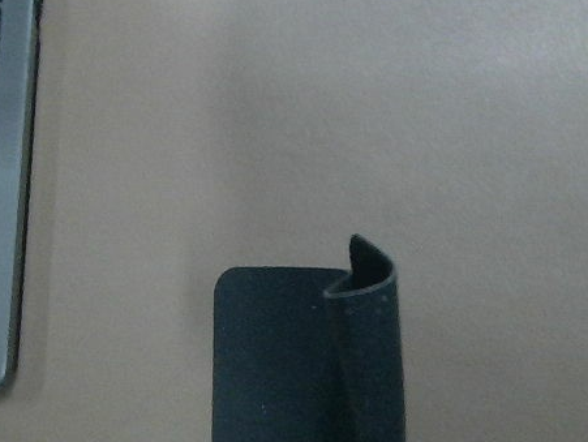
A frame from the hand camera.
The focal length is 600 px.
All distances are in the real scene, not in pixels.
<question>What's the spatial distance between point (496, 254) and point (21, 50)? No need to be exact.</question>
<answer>Approx. 22 centimeters</answer>
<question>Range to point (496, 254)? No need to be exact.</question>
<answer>Approx. 22 centimeters</answer>
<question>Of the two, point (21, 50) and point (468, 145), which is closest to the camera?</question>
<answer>Point (468, 145)</answer>
